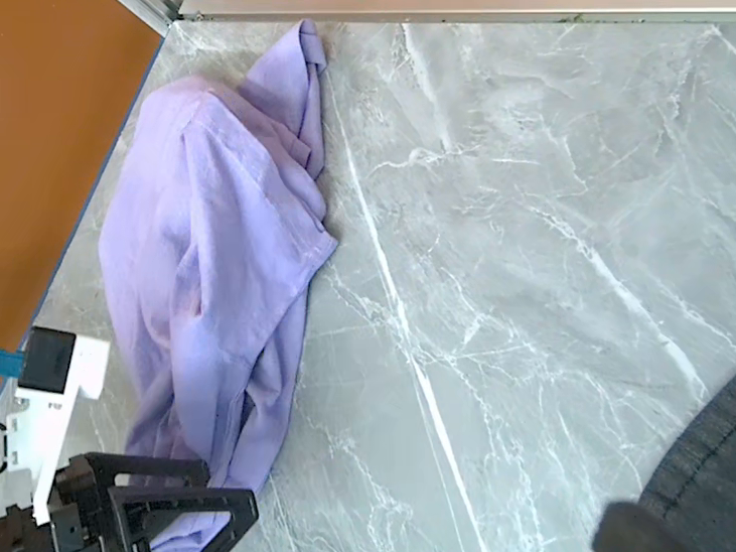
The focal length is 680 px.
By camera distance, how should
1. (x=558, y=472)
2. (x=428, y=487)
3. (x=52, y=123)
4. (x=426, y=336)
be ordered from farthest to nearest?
(x=52, y=123), (x=426, y=336), (x=428, y=487), (x=558, y=472)

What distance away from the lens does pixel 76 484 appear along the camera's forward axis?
378mm

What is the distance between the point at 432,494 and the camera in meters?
0.410

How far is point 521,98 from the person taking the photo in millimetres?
454

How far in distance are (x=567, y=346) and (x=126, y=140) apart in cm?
47.5

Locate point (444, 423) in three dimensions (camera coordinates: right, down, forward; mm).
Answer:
(40, 75, 419)

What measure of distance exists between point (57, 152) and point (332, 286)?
0.394 m

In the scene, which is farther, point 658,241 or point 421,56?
point 421,56

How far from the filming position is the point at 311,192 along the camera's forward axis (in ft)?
1.633

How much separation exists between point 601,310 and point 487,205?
0.091 metres

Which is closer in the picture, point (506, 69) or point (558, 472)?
point (558, 472)

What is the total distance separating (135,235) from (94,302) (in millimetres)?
82

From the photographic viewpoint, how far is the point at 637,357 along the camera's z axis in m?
0.379

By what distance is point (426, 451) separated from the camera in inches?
16.49

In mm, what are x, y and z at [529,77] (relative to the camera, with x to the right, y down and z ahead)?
(104, -125, 455)

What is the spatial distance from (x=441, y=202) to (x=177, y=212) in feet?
0.712

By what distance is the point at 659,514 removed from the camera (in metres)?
0.345

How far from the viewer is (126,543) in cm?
32.6

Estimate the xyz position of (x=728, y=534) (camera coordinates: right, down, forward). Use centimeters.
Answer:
(14.8, 9.7, 33.5)

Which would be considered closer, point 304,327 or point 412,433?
point 412,433

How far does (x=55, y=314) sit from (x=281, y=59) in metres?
0.323

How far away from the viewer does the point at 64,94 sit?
67.8cm

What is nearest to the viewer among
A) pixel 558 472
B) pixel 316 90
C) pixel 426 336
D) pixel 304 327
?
pixel 558 472
